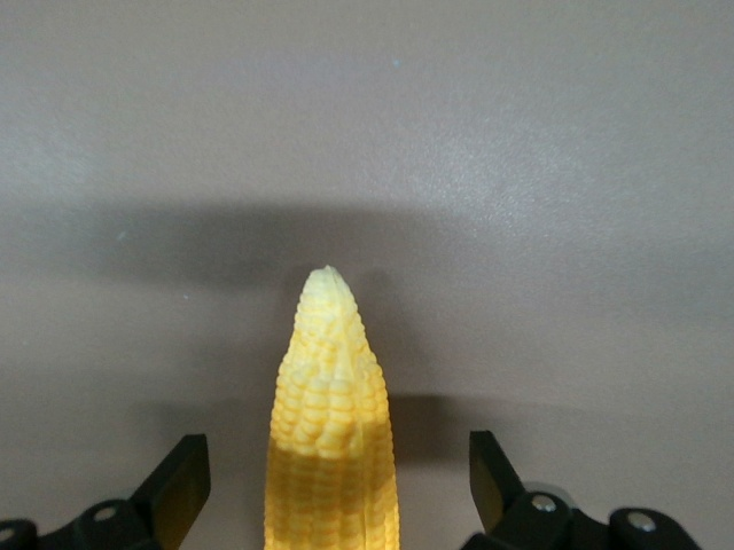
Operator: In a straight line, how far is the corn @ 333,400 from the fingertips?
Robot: approximately 3.7 cm
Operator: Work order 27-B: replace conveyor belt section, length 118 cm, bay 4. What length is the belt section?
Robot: The belt section is 118 cm long.
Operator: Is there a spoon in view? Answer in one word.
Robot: No
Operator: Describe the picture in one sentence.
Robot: A yellow ear of corn lies on a plain grey surface between two black gripper jaws.
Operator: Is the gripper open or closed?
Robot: The gripper is open, with its two jaws apart.
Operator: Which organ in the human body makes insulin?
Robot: The pancreas
